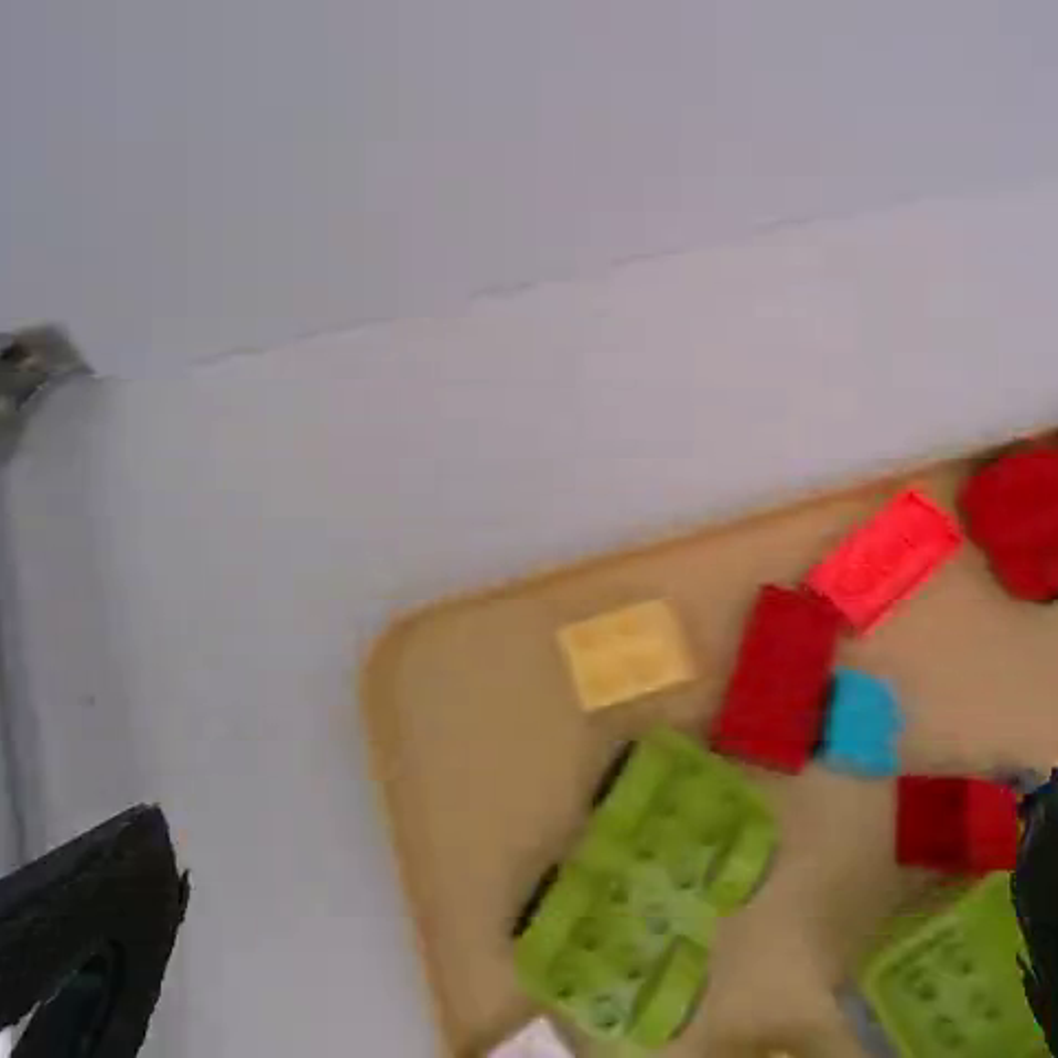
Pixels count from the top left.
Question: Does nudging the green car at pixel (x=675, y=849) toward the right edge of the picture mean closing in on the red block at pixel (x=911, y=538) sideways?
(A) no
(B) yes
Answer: (B) yes

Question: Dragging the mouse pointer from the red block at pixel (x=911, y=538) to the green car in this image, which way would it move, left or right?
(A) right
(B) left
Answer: (B) left

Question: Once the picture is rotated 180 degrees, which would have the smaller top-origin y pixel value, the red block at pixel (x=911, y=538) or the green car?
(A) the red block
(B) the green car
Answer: (B) the green car

